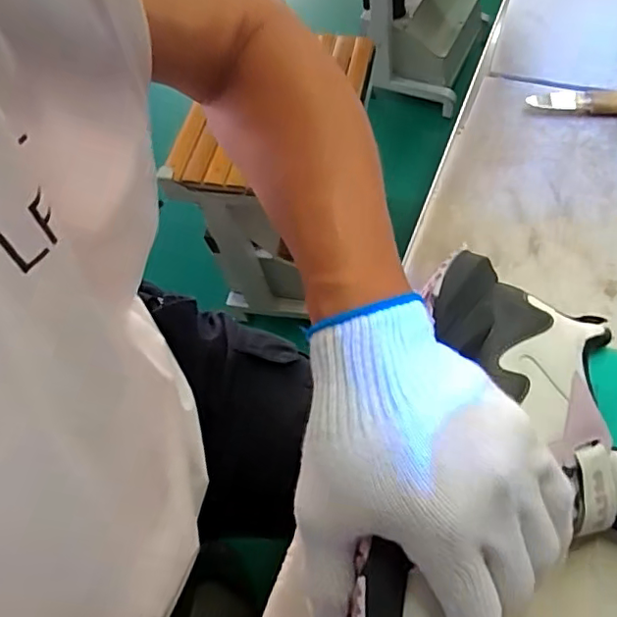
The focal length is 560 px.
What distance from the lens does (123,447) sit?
1.340ft

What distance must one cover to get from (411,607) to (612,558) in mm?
154

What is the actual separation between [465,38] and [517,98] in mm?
1116

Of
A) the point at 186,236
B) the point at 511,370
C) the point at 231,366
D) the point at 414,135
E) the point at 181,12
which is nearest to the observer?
the point at 181,12

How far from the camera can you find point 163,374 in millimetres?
488

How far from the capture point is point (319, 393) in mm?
286

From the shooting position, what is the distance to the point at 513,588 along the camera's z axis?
25.5cm

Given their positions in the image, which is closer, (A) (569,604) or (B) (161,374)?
(A) (569,604)

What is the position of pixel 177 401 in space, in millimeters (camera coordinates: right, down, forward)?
(-105, 73, 500)

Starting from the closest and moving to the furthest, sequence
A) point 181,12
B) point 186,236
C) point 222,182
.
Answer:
point 181,12, point 222,182, point 186,236

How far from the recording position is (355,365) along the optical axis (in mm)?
277

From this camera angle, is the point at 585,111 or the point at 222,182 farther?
the point at 222,182

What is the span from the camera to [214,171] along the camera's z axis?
0.849m

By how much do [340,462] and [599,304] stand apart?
0.850 feet

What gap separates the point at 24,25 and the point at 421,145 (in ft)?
4.135

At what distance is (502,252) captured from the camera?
1.436 feet

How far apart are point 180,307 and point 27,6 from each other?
33.2 cm

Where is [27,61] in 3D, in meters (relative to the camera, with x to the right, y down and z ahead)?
(-0.126, -0.114, 0.262)

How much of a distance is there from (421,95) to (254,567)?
1.207 meters

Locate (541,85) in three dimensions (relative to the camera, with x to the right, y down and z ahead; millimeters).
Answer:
(234, -224, 517)

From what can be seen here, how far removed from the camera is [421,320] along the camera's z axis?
11.96 inches

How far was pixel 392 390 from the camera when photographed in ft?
0.883

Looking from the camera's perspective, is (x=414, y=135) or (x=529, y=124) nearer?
(x=529, y=124)
